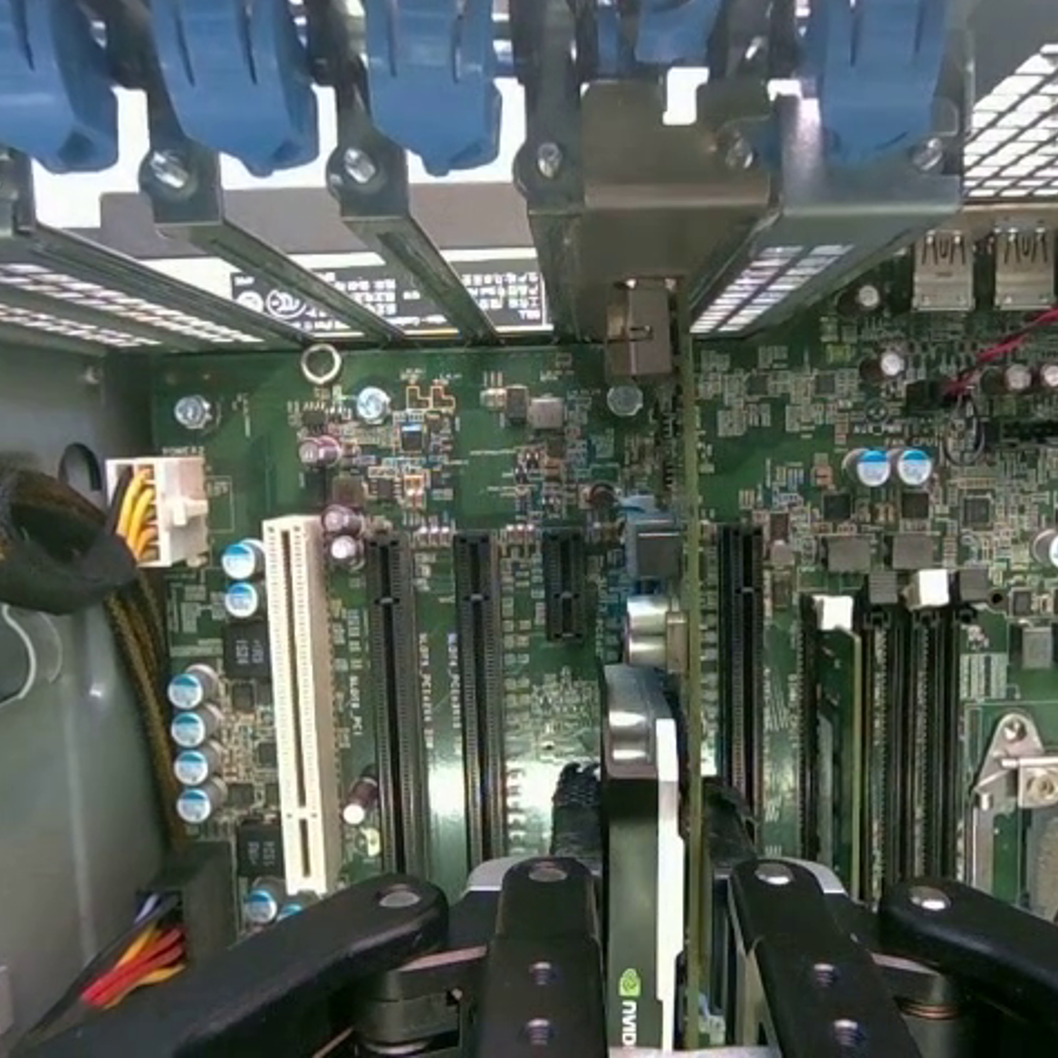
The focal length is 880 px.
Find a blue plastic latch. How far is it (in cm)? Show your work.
Location: (224, 77)
Opposite edges: (165, 90), (305, 60)
Span in pixels = sqrt((305 - 165)**2 + (90 - 60)**2) = 143 px
Actual span ~ 1.3 cm
Distance = focal length * actual span / span in pixels = 880 * 1.3 / 143 = 8.0 cm
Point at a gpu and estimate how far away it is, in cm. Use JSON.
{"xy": [643, 755], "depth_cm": 13.4}
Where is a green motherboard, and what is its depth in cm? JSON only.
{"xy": [445, 456], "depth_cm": 20.4}
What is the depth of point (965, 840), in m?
0.214
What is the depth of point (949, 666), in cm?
20.7
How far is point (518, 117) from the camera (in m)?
0.091
